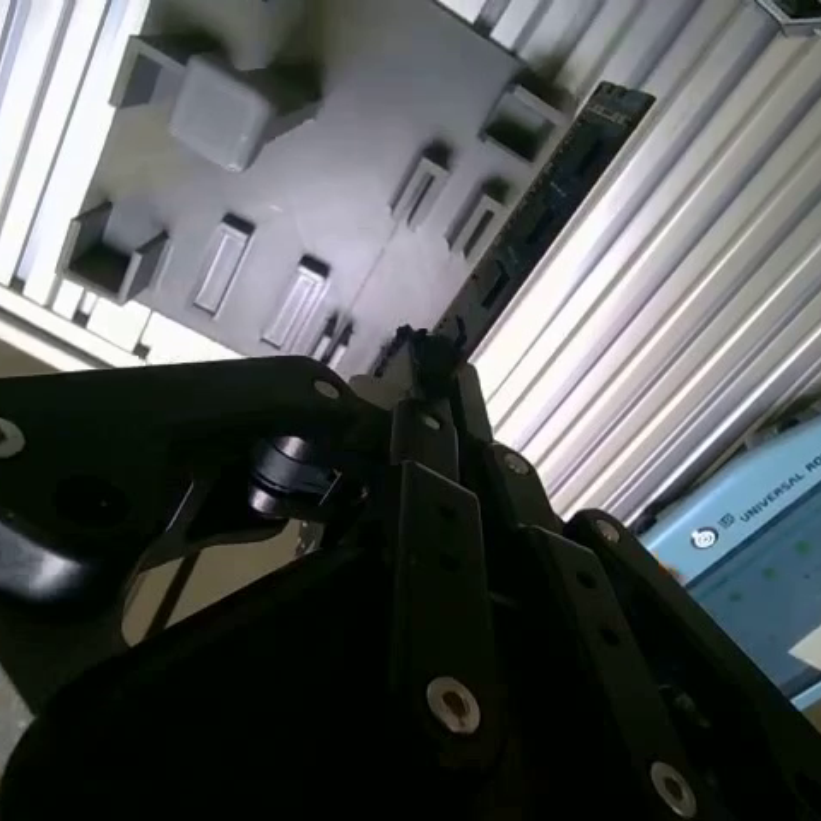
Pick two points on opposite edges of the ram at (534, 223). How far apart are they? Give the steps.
Physical span ≈ 6.1 cm
Endpoints: (458, 332), (629, 88)
Apparent span = √((629 − 458)² + (332 − 88)²) = 298 px
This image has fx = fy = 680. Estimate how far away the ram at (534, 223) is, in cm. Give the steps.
Distance = focal length × physical span ÷ apparent span = 680 × 6.1 ÷ 298 = 13.9 cm
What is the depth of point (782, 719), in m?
0.08
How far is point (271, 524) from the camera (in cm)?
10.7
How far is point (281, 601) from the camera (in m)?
0.08
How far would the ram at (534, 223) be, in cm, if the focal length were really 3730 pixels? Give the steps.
Distance = focal length × physical span ÷ apparent span = 3730 × 6.1 ÷ 298 = 76.4 cm
